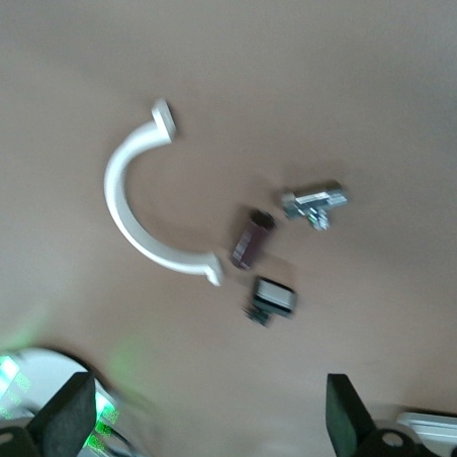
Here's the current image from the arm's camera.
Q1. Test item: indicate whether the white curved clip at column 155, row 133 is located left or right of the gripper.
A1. From what I can see, left.

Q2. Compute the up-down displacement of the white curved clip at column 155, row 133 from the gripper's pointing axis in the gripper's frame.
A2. Nudge it 5.8 inches up.

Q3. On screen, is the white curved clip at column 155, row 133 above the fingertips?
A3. Yes.

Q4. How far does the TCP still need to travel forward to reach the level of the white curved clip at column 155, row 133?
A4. 8.1 inches from the fingertips.

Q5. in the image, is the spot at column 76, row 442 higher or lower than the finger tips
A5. In the image, the spot at column 76, row 442 appears lower than the finger tips.

